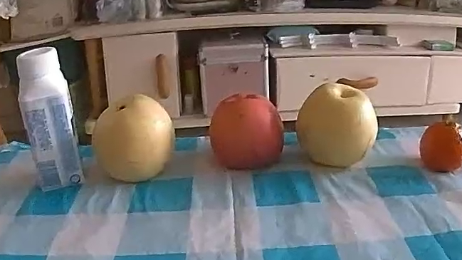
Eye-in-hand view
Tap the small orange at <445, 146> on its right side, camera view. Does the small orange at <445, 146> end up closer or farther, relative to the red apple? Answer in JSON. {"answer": "closer"}
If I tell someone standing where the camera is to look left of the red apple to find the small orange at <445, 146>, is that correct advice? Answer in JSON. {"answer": "no"}
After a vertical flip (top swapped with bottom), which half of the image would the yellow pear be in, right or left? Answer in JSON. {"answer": "left"}
